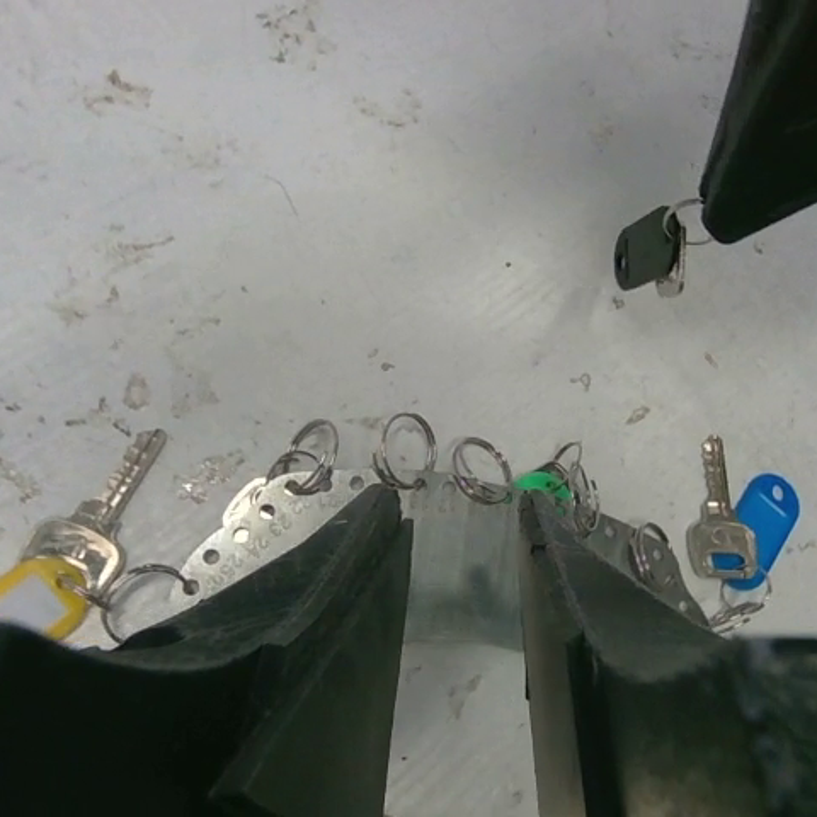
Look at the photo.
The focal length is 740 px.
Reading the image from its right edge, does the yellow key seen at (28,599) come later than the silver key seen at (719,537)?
yes
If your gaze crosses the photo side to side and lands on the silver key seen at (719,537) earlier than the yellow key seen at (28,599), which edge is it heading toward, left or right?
left
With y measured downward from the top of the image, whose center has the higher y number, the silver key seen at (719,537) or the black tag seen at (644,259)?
the silver key
